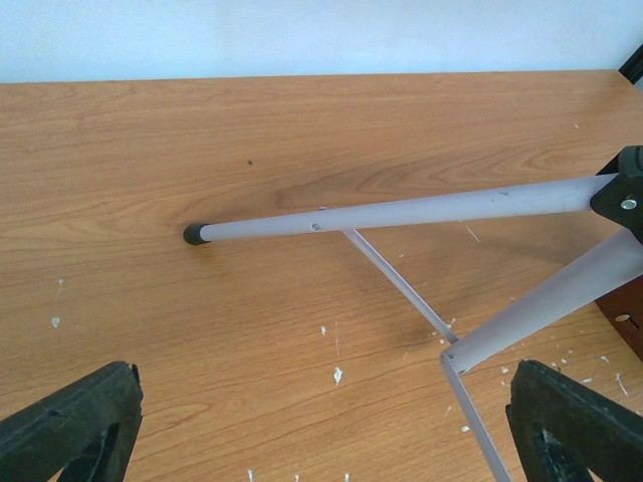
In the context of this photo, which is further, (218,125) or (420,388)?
(218,125)

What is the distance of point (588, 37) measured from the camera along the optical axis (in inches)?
24.78

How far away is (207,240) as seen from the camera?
328 millimetres

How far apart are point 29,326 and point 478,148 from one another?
1.667 feet

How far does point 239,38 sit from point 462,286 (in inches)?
14.79

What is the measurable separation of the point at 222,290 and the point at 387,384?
0.16 metres

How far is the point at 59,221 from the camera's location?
1.111 ft

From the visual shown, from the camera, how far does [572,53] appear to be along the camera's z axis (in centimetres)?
65.0

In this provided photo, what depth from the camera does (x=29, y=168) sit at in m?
0.36

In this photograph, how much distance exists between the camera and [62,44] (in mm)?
408

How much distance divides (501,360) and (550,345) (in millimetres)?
57

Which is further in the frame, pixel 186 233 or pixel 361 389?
pixel 186 233

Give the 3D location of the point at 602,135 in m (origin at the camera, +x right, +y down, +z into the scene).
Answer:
(0.423, -0.160, 0.579)

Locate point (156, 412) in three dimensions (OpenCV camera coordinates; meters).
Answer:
(-0.114, 0.120, 0.275)

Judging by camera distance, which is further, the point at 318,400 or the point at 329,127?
the point at 329,127

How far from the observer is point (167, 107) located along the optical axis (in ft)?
1.44

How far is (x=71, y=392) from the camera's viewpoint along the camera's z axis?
7.4cm

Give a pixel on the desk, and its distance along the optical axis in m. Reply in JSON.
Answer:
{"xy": [302, 122], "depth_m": 0.467}
